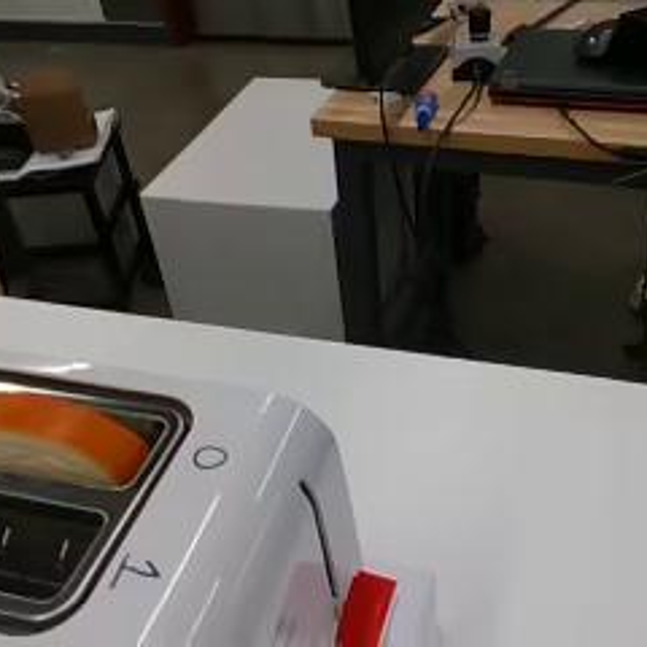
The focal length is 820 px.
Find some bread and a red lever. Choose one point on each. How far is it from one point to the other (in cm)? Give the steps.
Bread: pixel (36, 438), depth ≈ 32.9 cm
Red lever: pixel (365, 607), depth ≈ 37.6 cm
Gap in the image plane ≈ 15.7 cm
Depth gap = 37.6 - 32.9 = 4.7 cm
Distance = √(gap in the image plane² + depth gap²) = √(15.7² + 4.7²) = 16.4 cm
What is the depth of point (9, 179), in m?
2.047
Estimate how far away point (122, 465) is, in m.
0.330
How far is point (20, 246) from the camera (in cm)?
211.6
